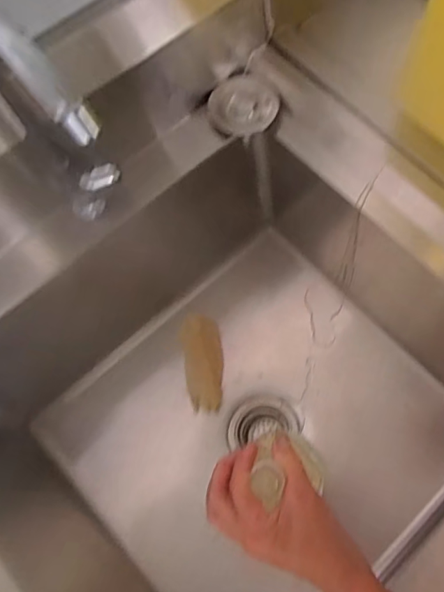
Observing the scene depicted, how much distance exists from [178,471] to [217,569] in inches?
5.88

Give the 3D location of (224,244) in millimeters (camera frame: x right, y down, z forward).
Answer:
(13, -78, 763)

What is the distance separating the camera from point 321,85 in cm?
58.8

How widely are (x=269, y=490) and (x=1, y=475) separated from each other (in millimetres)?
491

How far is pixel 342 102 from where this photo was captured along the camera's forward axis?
571mm

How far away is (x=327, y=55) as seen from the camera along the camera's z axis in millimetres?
605

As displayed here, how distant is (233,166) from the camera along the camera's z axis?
707 millimetres

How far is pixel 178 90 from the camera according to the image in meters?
0.574

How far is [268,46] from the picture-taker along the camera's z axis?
0.606 m

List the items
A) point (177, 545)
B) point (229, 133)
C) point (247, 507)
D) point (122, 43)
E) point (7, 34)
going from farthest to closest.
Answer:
point (177, 545)
point (229, 133)
point (122, 43)
point (247, 507)
point (7, 34)

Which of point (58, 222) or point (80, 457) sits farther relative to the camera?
point (80, 457)

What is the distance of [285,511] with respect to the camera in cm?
36.0

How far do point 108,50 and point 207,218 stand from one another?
0.270m

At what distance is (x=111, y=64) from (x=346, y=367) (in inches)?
19.92

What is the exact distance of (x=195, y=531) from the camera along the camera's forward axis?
66.5cm

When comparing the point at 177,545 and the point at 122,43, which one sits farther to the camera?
the point at 177,545

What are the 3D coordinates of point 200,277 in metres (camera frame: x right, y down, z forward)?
(-0.027, -0.025, 0.783)

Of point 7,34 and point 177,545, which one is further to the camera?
point 177,545

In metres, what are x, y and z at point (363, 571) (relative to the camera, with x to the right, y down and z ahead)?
(0.112, 0.220, 0.334)

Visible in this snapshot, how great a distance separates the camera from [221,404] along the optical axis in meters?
0.742

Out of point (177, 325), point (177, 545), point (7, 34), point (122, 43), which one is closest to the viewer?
point (7, 34)

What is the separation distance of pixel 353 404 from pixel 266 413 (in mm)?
140

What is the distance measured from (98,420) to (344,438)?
381 millimetres
